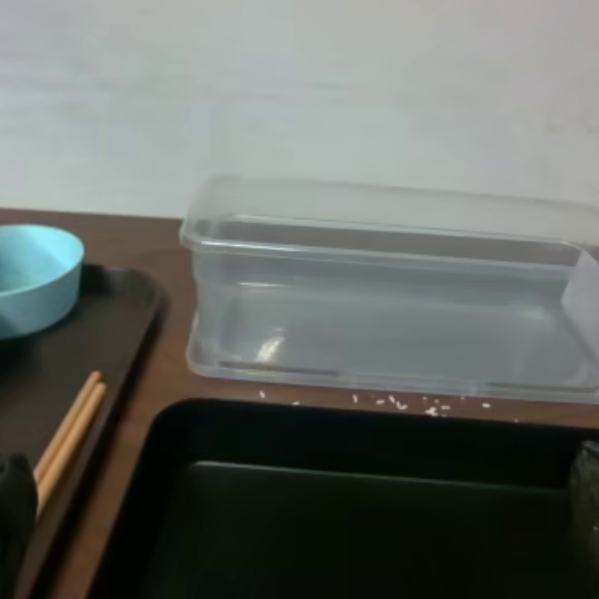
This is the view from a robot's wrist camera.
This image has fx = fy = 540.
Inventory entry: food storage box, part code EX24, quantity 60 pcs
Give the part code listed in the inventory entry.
EX24
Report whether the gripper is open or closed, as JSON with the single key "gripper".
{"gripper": "open"}
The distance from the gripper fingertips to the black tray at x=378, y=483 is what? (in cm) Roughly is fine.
The black tray at x=378, y=483 lies roughly 23 centimetres from the fingertips.
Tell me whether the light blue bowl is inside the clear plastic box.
No, the light blue bowl is not inside the clear plastic box.
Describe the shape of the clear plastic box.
The clear plastic box is rectangular with rounded corners.
